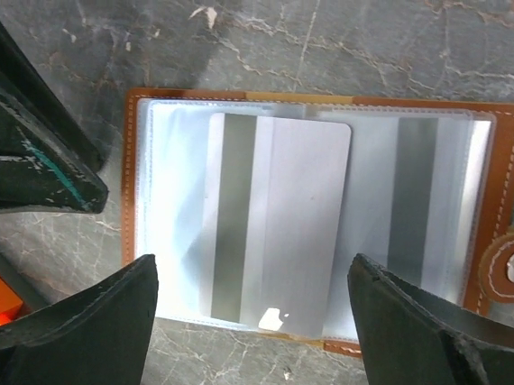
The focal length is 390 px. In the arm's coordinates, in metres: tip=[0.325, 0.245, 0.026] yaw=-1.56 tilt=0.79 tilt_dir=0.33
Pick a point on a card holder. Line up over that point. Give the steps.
Card holder: at (496, 243)
Spot straight below the gripper: (258, 256)
Error right in the picture ~ 0.084 m
Error up in the picture ~ 0.011 m
Picture right, in the arm's axes = (cos(yaw), sin(yaw)) = (cos(-1.56), sin(-1.56)) = (0.011, -1.000)
Picture up, in the arm's axes = (-sin(yaw), cos(yaw)) = (1.000, 0.011)
Move = error right * picture right + error up * picture up = 0.084 * (0.011, -1.000) + 0.011 * (1.000, 0.011) = (0.012, -0.084) m
Goal = tip + move = (0.325, 0.245) + (0.012, -0.084) = (0.337, 0.161) m
Length of the move = sqrt(0.012**2 + (-0.084)**2) = 0.085 m
Already lined up (within 0.02 m)? 0.085 >= 0.02, so no
